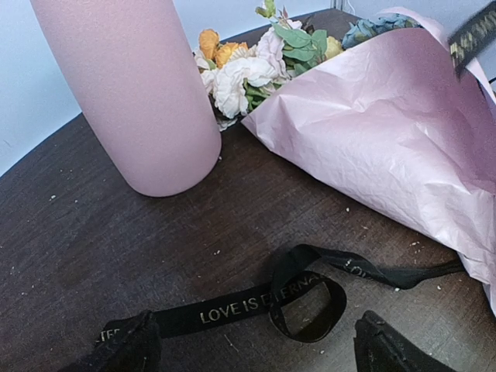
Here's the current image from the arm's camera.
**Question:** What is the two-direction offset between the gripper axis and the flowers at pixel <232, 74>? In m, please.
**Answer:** 0.026 metres to the left, 0.097 metres up

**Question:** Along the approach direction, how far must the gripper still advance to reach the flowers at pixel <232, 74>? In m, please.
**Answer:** 0.221 metres

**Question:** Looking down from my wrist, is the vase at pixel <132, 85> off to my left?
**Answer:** Yes

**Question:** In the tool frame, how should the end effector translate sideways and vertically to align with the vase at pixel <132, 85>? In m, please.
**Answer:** 0.089 metres to the left, 0.090 metres up

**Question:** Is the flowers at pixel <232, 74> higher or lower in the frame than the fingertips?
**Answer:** Higher

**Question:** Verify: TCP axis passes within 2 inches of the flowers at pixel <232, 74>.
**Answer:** No

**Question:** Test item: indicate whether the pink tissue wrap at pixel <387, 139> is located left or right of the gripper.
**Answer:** Right

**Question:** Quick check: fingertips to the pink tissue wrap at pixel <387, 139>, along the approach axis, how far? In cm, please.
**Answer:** 13.5 centimetres

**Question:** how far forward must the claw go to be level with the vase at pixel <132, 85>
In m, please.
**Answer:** 0.114 metres

